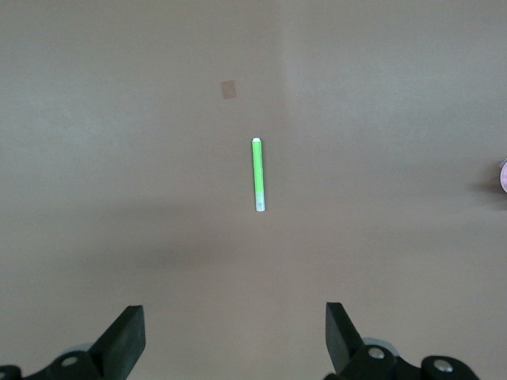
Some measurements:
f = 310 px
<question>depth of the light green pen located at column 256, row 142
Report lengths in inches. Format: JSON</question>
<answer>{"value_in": 21.5}</answer>
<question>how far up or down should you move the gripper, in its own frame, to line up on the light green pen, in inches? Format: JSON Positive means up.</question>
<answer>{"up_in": 4.6}</answer>
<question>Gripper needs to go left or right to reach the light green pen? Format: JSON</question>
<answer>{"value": "right"}</answer>
